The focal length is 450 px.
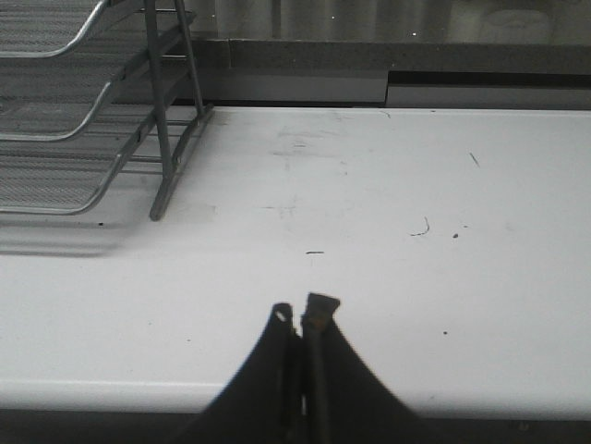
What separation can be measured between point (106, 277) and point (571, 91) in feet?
2.152

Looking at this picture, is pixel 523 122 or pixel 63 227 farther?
pixel 523 122

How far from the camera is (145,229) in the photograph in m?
0.417

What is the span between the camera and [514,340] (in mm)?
311

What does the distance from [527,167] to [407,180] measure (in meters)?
0.145

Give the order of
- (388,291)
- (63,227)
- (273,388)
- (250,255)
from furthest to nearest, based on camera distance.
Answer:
(63,227)
(250,255)
(388,291)
(273,388)

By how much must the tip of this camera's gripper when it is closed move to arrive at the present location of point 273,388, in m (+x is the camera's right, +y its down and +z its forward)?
(-0.006, -0.003, -0.041)

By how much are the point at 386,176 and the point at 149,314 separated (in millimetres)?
295

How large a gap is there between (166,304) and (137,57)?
0.218m

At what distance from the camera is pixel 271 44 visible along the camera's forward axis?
616mm

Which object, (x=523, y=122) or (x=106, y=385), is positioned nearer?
(x=106, y=385)

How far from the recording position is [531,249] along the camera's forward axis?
0.396 metres

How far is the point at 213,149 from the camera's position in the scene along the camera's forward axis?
0.558m

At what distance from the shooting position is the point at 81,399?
0.914 feet

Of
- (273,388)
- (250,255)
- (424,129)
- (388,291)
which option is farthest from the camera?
(424,129)

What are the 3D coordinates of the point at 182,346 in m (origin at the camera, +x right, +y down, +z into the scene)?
(-0.074, 0.090, 0.306)

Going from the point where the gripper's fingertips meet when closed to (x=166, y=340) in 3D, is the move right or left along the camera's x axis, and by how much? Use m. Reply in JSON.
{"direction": "left", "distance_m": 0.088}

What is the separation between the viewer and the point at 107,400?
278mm

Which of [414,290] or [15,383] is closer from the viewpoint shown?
[15,383]

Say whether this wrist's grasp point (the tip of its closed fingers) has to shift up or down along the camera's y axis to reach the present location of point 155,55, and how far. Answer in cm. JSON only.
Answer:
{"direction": "up", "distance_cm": 17.6}

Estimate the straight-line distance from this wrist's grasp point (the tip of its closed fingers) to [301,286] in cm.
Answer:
24.1

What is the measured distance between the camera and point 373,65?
0.627 meters

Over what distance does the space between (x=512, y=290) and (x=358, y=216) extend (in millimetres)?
146

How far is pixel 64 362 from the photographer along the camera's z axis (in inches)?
11.60

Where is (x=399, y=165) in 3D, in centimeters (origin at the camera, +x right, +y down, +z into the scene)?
(12.4, -5.4, 52.7)

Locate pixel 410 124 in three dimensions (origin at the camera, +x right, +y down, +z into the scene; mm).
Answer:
(162, -119, 626)

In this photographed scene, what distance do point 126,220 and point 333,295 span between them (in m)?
0.212
